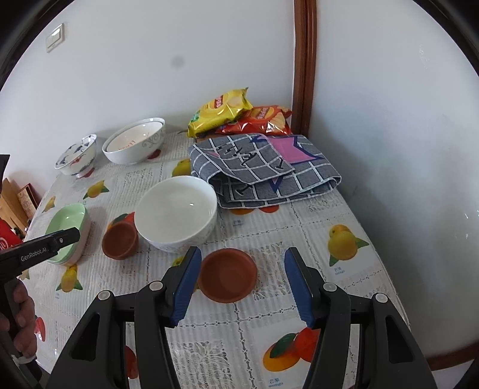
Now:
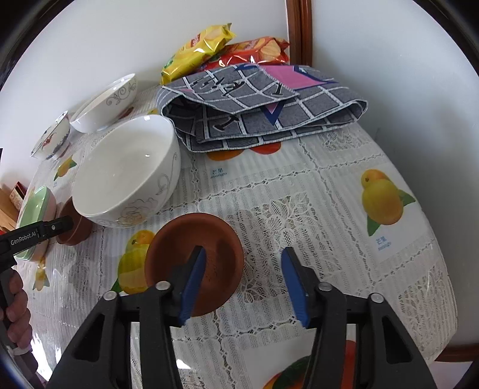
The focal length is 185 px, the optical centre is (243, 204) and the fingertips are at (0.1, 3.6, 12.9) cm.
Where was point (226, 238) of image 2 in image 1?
[247, 263]
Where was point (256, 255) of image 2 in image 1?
[261, 274]
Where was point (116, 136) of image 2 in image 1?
[166, 185]
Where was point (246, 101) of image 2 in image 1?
[258, 173]
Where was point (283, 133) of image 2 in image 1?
[281, 199]
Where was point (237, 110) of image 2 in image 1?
[252, 181]
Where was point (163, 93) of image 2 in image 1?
[194, 152]
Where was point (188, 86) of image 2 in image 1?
[214, 149]
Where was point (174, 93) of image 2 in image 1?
[206, 158]
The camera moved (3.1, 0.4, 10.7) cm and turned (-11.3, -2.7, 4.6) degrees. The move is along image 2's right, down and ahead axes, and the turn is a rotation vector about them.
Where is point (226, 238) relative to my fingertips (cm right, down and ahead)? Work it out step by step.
Match in image 1: (247, 263)
Lens distortion: small
With the camera's turn undone = (247, 263) rotated by (11.3, 2.7, -4.6) degrees = (259, 224)
Shift in x = 259 − 226 = 33 px
Pixels from centre = 259 − 243 = 16 px
Depth = (focal length × move right − pixels from centre × move ahead) / shift = (185 × 3.1 − 16 × 10.7) / 33 = (573.5 − 171.2) / 33 = 402.3 / 33 = 12.2 cm
Right of the camera = (x − centre x) × depth / focal length = (226 − 243) × 12.2 / 185 = -1.1 cm
Down from the camera = (y − centre y) × depth / focal length = (238 − 204) × 12.2 / 185 = 2.2 cm
From the fingertips = (right, down, depth) − fingertips = (-1.1, 2.2, 12.2) − (0.1, 3.6, 12.9) = (-1.2, -1.4, -0.7) cm
Between the fingers? maybe
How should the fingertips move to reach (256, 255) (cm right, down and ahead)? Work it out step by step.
Match in image 1: (261, 274)
Lens distortion: too large to triangulate
Depth ≈ 13.7 cm
Right of the camera = (x − centre x) × depth / focal length = (256 − 243) × 13.7 / 185 = 1.0 cm
Down from the camera = (y − centre y) × depth / focal length = (255 − 204) × 13.7 / 185 = 3.8 cm
From the fingertips = (right, down, depth) − fingertips = (1.0, 3.8, 13.7) − (0.1, 3.6, 12.9) = (0.9, 0.2, 0.8) cm
Between the fingers? maybe
